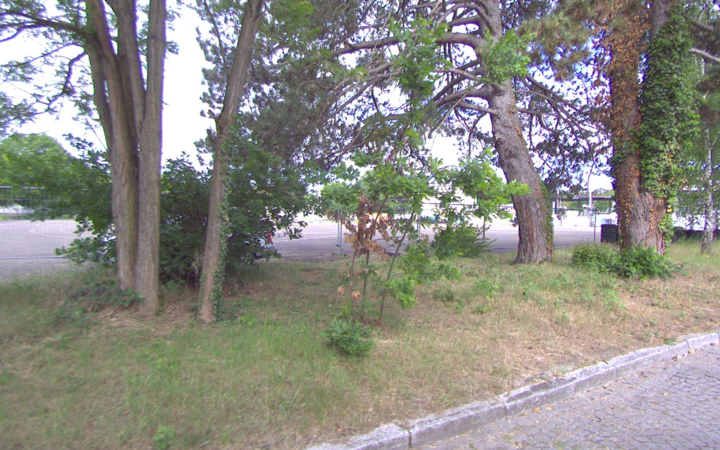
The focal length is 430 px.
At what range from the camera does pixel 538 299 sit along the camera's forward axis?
617 cm

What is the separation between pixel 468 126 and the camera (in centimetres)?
1465

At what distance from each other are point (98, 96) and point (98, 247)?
9.53 ft

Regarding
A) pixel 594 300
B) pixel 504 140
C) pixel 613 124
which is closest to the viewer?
pixel 594 300

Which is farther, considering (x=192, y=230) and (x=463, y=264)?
(x=463, y=264)

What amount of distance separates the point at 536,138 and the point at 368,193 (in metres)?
12.4

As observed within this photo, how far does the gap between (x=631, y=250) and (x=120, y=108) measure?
30.5 ft

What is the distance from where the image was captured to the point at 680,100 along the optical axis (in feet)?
29.1

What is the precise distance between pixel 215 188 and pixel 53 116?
4.55m

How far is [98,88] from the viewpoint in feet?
18.5

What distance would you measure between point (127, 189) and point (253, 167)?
1.65m

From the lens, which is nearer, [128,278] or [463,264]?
[128,278]

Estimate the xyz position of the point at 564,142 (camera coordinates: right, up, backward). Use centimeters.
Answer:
(781, 302, -1641)

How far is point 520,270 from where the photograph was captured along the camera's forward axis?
840 cm

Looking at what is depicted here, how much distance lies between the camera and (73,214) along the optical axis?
22.1 feet

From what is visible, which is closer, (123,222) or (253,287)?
(123,222)

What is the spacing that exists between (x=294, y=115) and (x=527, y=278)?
4.67 m

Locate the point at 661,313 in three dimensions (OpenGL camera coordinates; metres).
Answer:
(4.18, -1.18, -6.03)

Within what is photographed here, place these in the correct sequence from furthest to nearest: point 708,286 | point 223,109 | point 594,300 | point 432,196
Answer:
point 708,286 → point 594,300 → point 223,109 → point 432,196

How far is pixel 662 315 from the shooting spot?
19.4ft

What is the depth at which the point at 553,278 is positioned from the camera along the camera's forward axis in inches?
281

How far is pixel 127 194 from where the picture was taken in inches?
205

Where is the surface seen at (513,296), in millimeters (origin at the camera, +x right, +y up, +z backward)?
(2277, -1016, -6415)
